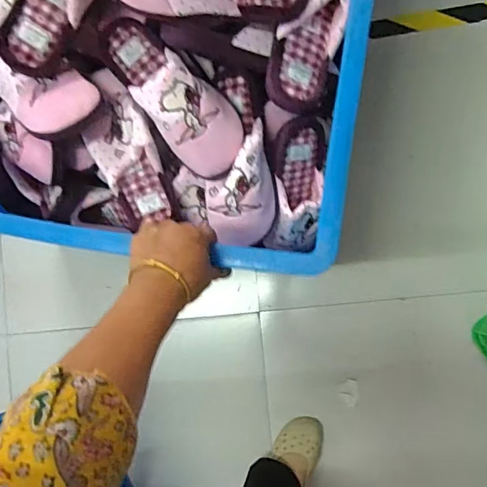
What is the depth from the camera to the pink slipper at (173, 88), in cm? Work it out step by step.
Edges: (111, 23), (232, 166)
Actual span across the line of sight ≈ 24.6 cm
Span in pixels = sqrt((232 - 111)^2 + (166 - 23)^2) = 187 px
Focal length ≈ 470 px
Distance = focal length * actual span / span in pixels = 470 * 24.6 / 187 = 61.8 cm
